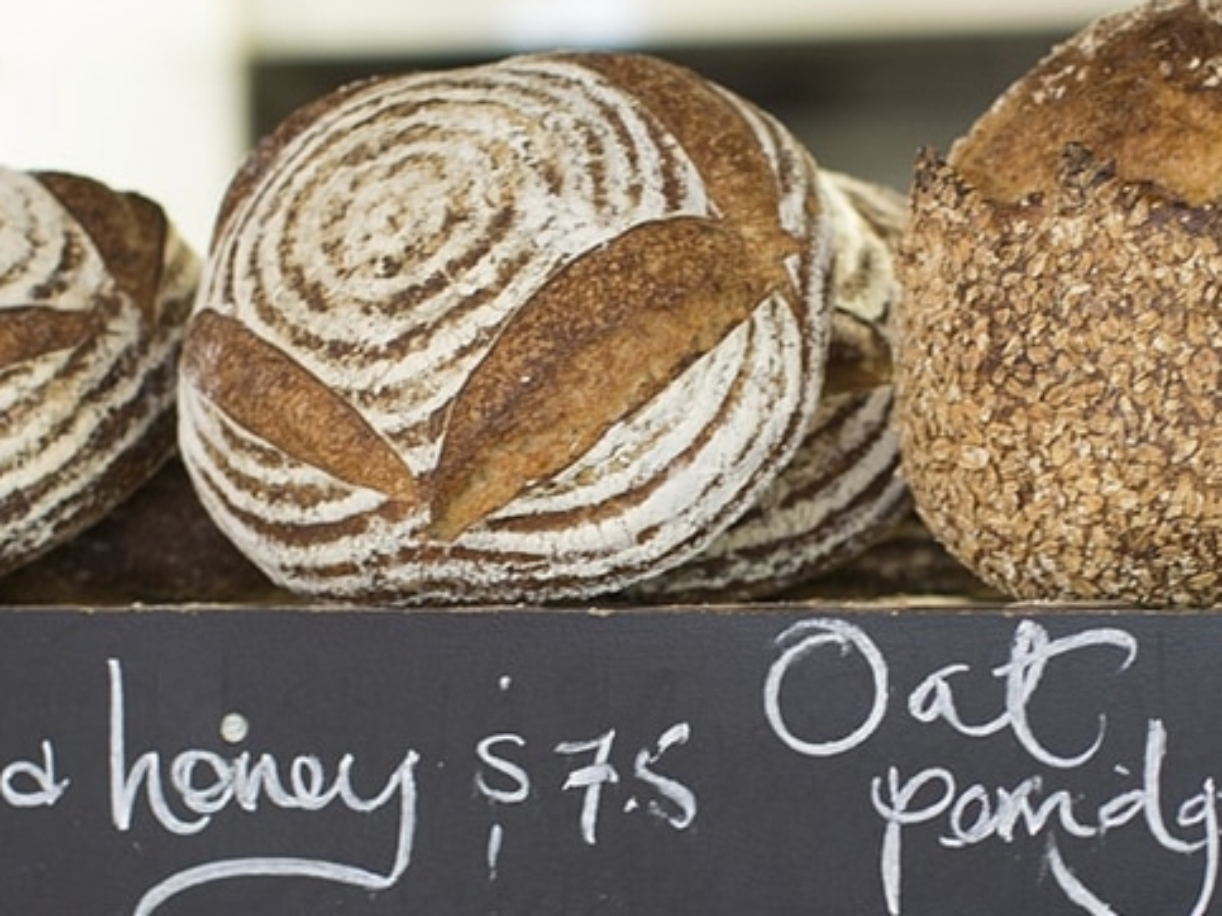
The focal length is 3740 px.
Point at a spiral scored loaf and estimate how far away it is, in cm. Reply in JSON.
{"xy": [504, 332], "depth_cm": 112.8}
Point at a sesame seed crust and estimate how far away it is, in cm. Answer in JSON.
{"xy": [1213, 302], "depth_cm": 108.4}
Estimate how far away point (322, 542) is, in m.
1.14
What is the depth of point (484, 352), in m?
1.13
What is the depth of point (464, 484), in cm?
112.0
